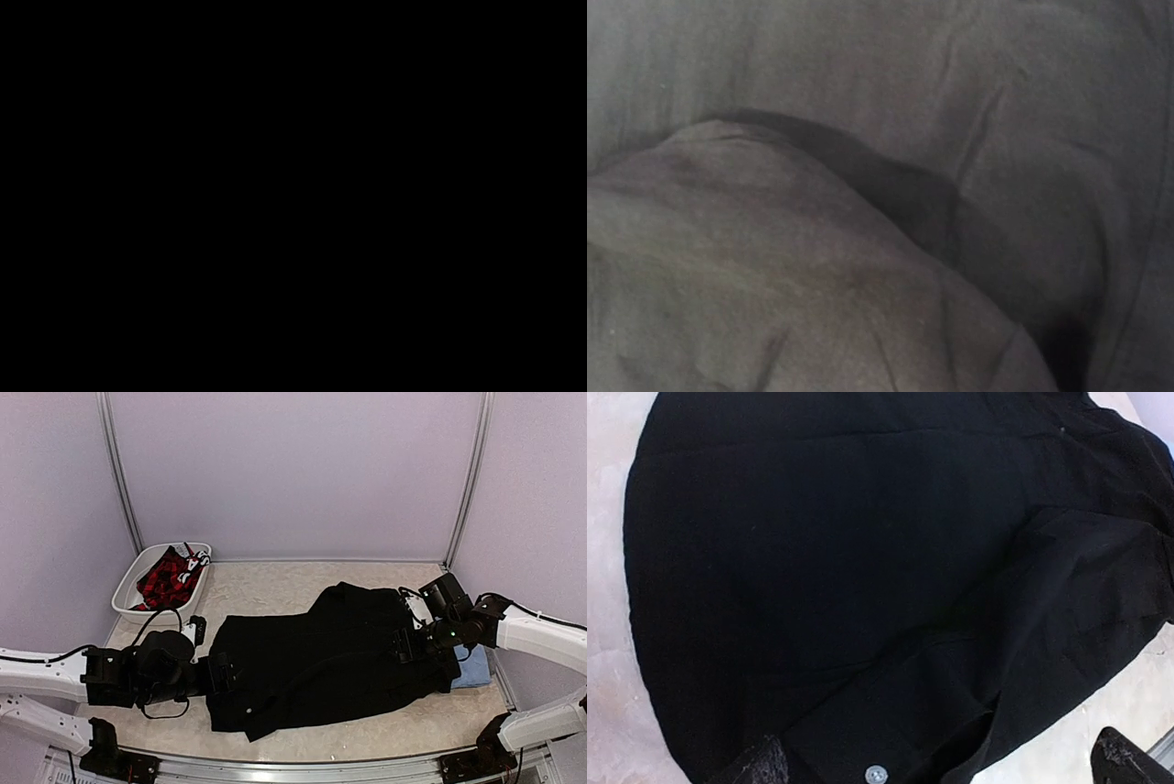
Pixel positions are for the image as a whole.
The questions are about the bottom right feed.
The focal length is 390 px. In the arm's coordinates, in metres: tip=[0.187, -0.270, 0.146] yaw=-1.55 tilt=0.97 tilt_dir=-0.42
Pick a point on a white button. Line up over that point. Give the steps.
White button: pixel (874, 775)
Going straight down, the gripper lands at: (816, 732)
Gap right in the image ≈ 0.029 m
Gap up in the image ≈ -0.024 m
Image right, in the arm's axes = (cos(yaw), sin(yaw)) = (cos(-1.55), sin(-1.55)) = (0.021, -1.000)
Image up, in the arm's axes = (-sin(yaw), cos(yaw)) = (1.000, 0.021)
Move = gap right × image right + gap up × image up = 0.029 × (0.021, -1.000) + (-0.024) × (1.000, 0.021) = (-0.023, -0.030) m
New position = tip + move = (0.187, -0.270) + (-0.023, -0.030) = (0.164, -0.300) m
Length of the move = √((-0.023)² + (-0.030)²) = 0.038 m
Lined up before the move (within 0.02 m)? 0.038 ≥ 0.02, so no
